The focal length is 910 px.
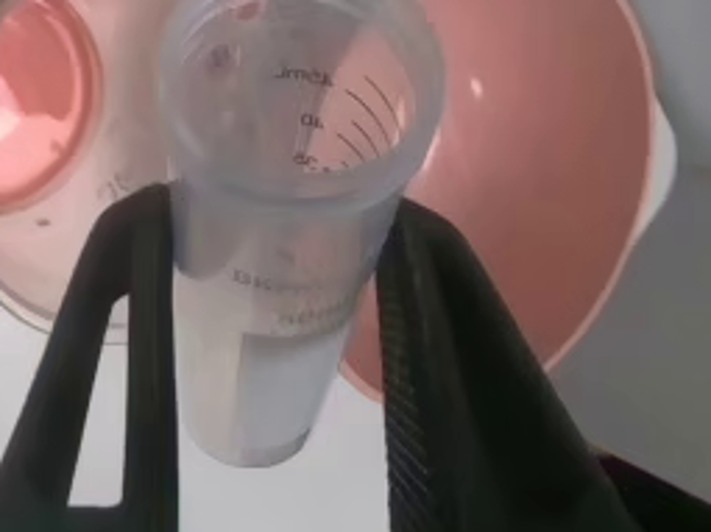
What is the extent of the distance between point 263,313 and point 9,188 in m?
0.170

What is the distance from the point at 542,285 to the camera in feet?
1.131

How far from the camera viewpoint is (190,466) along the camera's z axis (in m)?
0.336

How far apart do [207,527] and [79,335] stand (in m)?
0.270

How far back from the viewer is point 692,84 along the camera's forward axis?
0.436 metres

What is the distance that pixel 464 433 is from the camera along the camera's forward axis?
0.089 m

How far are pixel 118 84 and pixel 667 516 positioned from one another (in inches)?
29.23

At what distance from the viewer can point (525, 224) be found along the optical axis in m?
0.352

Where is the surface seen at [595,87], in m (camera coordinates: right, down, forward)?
(0.080, -0.061, 0.328)

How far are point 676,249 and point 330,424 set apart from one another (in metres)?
0.270

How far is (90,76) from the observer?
0.267 meters

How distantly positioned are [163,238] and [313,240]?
21 millimetres

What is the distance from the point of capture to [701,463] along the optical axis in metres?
0.742

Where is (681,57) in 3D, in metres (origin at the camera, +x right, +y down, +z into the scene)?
(0.139, -0.091, 0.424)

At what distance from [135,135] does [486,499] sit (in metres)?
0.225

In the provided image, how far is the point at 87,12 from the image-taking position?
0.261m

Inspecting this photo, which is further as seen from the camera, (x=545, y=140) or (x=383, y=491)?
(x=383, y=491)

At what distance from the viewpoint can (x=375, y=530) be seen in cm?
41.1

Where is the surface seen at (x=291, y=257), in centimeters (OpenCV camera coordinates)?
(-0.8, -0.1, 10.8)
